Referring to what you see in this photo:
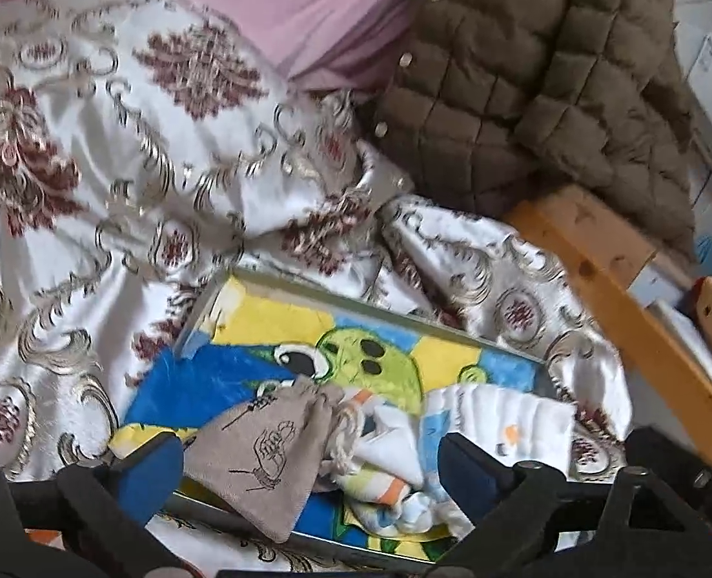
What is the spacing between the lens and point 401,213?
0.720 metres

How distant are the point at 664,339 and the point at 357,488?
434 millimetres

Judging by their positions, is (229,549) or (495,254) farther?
(495,254)

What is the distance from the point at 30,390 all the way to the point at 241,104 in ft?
1.394

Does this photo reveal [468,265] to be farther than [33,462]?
Yes

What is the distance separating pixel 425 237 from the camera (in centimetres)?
68.3

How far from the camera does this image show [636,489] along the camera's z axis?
0.082m

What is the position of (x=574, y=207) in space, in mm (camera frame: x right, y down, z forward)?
(340, -130, 690)

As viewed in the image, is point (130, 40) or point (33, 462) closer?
point (33, 462)

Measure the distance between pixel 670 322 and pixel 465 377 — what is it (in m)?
0.300

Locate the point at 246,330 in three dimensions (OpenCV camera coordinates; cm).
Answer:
(-10.2, 3.9, 44.4)

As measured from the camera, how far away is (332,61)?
97.6 centimetres

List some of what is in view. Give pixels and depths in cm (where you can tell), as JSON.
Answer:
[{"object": "shallow clear-walled tray", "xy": [370, 313]}, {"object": "grey drawstring fabric pouch", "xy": [257, 453], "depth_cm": 28.9}]

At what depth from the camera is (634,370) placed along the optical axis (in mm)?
531

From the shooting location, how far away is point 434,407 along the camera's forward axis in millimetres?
349

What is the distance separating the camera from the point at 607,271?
24.35 inches

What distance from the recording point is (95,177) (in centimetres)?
43.0

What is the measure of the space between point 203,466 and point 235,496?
27 millimetres
